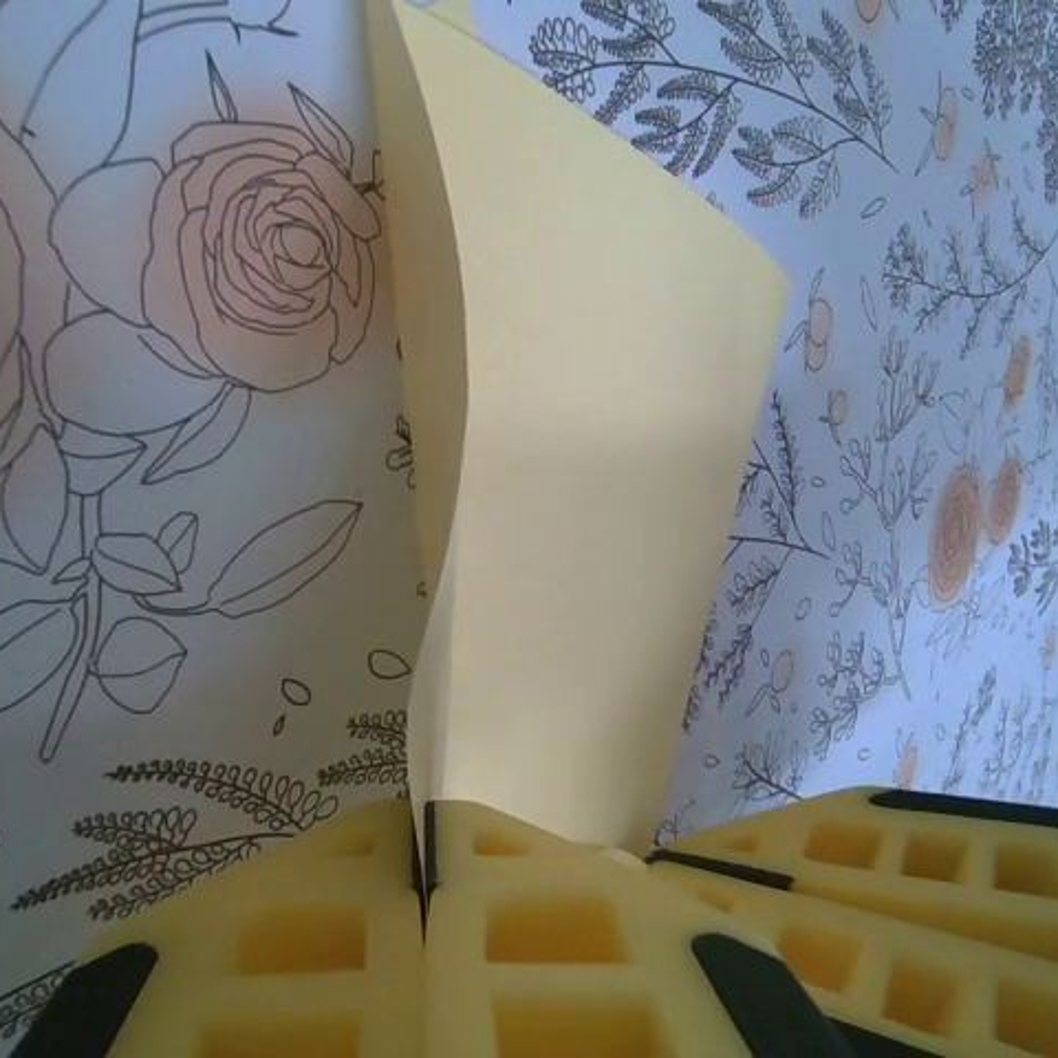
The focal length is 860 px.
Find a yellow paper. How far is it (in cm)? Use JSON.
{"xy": [587, 314], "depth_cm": 11.3}
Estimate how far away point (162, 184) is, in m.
0.077
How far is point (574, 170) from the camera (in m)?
0.109
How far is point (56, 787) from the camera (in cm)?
7.9
